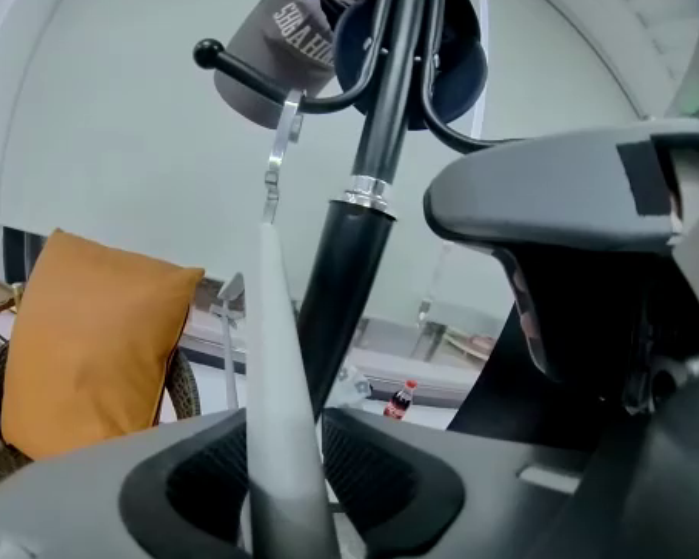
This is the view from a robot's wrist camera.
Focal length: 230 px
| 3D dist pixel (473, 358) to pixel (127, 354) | 196.9 cm |
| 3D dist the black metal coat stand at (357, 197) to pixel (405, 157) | 57.1 cm |
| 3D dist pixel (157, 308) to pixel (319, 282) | 36.4 cm |
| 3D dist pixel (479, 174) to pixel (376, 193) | 9.4 cm |
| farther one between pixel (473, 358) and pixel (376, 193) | pixel (473, 358) |
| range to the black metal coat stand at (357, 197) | 15.6 cm |
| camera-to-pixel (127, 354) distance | 27.4 cm |
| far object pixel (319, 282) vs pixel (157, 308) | pixel (157, 308) |
